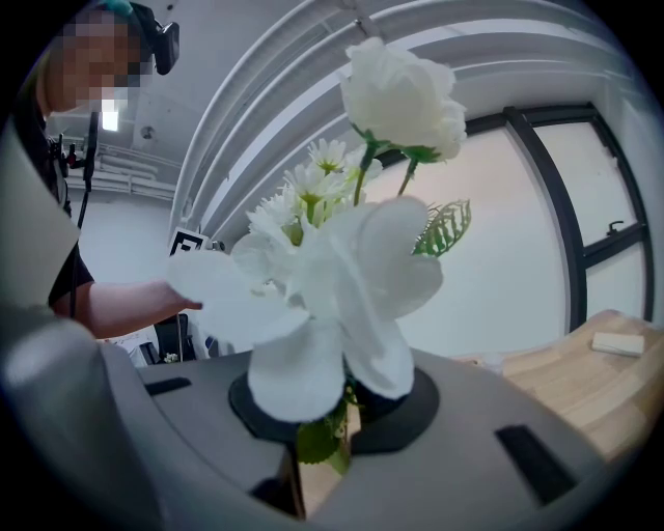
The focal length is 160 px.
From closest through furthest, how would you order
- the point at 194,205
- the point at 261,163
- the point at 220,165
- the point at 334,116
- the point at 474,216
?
the point at 474,216 < the point at 334,116 < the point at 220,165 < the point at 261,163 < the point at 194,205

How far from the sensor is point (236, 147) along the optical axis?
2.506 ft

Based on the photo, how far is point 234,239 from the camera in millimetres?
1741

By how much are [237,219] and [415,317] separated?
171.8cm

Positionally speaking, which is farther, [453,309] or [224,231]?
[224,231]

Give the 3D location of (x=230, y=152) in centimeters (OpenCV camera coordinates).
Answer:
(-67.7, -71.6, 79.0)

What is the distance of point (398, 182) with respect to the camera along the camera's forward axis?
2.769 ft

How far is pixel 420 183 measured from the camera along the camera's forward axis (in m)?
0.77

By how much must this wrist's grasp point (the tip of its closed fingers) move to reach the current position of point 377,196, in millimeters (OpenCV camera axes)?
(275, -467, 817)

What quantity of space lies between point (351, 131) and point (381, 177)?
0.36m

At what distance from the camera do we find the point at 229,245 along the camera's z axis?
166.3cm

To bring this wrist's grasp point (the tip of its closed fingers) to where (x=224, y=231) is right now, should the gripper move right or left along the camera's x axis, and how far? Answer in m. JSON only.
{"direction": "left", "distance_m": 1.241}

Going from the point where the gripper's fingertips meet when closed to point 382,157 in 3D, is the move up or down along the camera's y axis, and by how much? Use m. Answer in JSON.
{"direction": "up", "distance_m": 0.705}

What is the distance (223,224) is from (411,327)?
206.4cm

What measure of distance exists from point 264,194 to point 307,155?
1.638 ft

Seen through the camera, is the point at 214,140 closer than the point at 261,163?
No

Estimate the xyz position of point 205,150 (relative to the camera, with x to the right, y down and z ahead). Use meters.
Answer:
(-0.816, -0.709, 0.699)

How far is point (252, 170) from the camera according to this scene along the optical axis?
3.467ft

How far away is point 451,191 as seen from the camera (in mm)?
679

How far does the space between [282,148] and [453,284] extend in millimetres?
1345

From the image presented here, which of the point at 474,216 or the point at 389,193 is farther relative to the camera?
the point at 389,193

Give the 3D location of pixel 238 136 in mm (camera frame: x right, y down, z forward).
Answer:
(-573, -751, 694)

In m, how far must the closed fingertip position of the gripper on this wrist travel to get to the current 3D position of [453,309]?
0.87

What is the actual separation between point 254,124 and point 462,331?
1558mm

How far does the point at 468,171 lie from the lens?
0.61 m

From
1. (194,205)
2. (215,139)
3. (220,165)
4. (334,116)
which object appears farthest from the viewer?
(215,139)

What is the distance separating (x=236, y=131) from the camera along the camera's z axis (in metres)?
0.67
